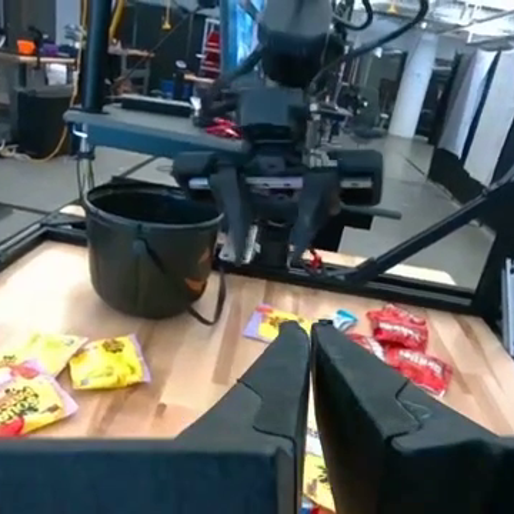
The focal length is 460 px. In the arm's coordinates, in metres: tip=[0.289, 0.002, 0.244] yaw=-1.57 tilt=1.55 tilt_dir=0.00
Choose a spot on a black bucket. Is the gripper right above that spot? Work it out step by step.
Black bucket: at (152, 247)
Going straight down, the gripper lands: below the image
Error right in the image ≈ -0.120 m
Error up in the image ≈ 0.393 m
Image right, in the arm's axes = (cos(yaw), sin(yaw)) = (cos(-1.57), sin(-1.57)) = (0.001, -1.000)
Image up, in the arm's axes = (-sin(yaw), cos(yaw)) = (1.000, 0.001)
Move = error right * image right + error up * image up = -0.120 * (0.001, -1.000) + 0.393 * (1.000, 0.001) = (0.393, 0.120) m
Target = tip + move = (0.289, 0.002) + (0.393, 0.120) = (0.682, 0.122) m
Distance to move = sqrt(0.393^2 + 0.120^2) = 0.411 m
Lined up (within 0.02 m)? 0.411 >= 0.02, so no
